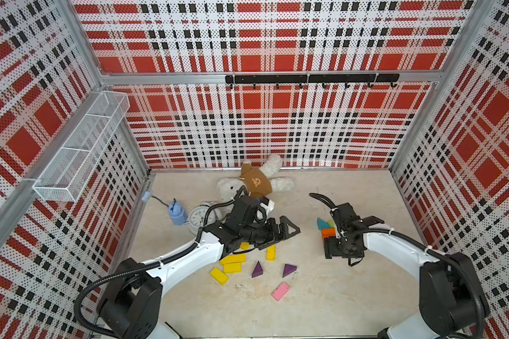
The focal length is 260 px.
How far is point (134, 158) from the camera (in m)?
1.162
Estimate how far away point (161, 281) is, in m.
0.458
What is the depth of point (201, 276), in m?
0.912
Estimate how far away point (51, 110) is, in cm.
72.1
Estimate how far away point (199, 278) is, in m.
0.906
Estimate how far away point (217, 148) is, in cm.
120.4
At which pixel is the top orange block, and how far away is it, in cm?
(324, 231), 101.4 cm
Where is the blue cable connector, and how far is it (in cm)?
(176, 212), 98.6 cm
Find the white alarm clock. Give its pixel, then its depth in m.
(196, 216), 1.027 m
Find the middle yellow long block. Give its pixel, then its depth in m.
(233, 258), 0.948 m
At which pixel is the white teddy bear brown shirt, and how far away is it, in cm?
(262, 182), 108.2 cm
